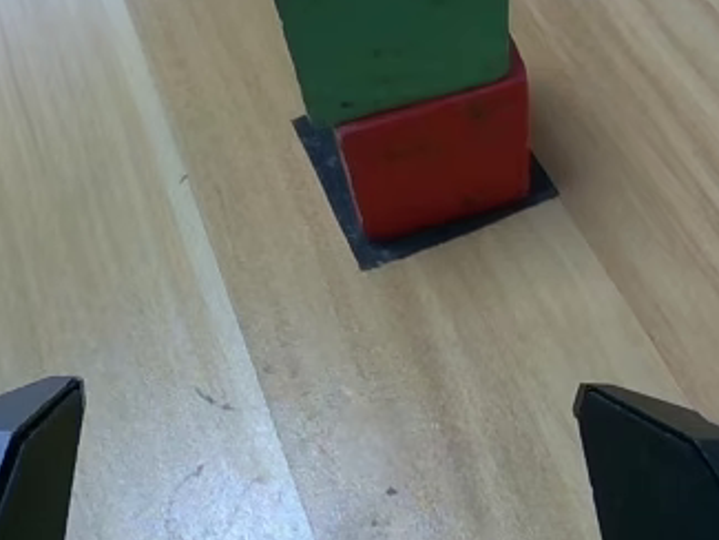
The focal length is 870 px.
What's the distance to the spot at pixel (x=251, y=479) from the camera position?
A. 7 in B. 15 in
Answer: A
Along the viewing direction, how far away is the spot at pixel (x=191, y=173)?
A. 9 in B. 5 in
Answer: A
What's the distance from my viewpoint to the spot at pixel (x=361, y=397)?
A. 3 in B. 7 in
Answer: B
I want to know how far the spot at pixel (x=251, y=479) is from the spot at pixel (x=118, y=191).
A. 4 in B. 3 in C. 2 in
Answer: A
